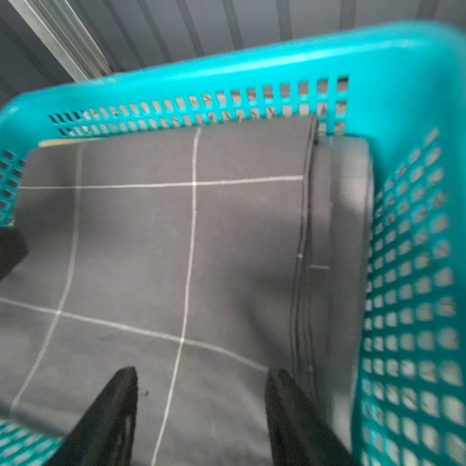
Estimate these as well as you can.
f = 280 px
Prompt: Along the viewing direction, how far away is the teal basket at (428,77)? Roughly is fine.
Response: Approx. 132 millimeters.

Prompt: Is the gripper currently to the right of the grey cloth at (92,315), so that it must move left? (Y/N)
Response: Y.

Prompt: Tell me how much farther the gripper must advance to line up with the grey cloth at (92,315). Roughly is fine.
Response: Approx. 74 millimeters.

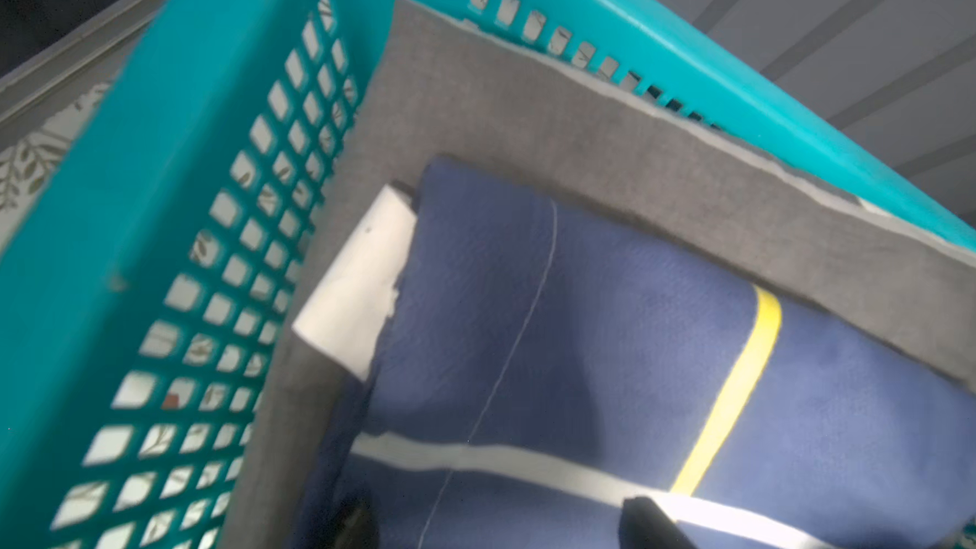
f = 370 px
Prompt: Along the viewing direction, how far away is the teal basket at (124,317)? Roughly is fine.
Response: Approx. 73 millimeters.

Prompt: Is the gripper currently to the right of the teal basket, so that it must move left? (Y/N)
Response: Y.

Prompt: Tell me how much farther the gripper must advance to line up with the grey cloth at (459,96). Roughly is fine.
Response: Approx. 51 millimeters.

